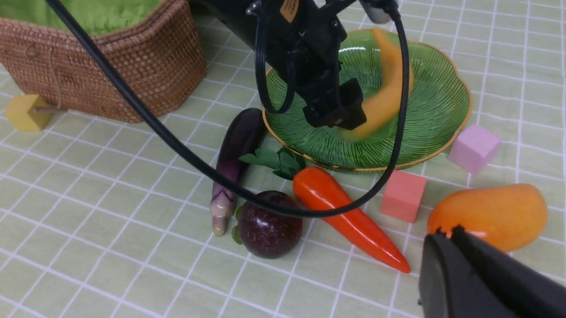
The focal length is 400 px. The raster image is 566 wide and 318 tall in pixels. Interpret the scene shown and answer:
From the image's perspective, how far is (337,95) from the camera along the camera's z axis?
0.360 metres

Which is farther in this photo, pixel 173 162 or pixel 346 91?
pixel 173 162

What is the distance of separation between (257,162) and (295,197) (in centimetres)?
5.7

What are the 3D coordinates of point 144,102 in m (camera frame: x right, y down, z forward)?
(-0.175, -0.075, 0.505)

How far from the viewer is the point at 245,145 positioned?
1.467 feet

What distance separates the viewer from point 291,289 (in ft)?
1.234

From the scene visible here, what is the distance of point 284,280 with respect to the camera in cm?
38.2

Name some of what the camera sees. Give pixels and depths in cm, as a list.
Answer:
- salmon cube (403,195): 39.3 cm
- yellow cube (24,112): 49.9 cm
- round purple fruit (269,225): 35.9 cm
- carrot (364,231): 38.3 cm
- eggplant (234,150): 44.2 cm
- pink cube (472,147): 42.5 cm

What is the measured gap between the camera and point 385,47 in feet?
1.666

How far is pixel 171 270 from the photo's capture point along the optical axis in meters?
0.396

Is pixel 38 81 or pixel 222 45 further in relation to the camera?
pixel 222 45

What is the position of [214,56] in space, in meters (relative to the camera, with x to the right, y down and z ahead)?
(-0.106, -0.161, 0.612)

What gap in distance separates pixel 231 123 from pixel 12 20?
10.72 inches

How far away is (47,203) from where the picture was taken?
456mm

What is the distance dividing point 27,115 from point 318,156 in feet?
1.197

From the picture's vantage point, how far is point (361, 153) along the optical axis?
471 millimetres

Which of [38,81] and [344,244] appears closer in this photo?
[344,244]

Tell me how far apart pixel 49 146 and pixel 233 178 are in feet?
0.854
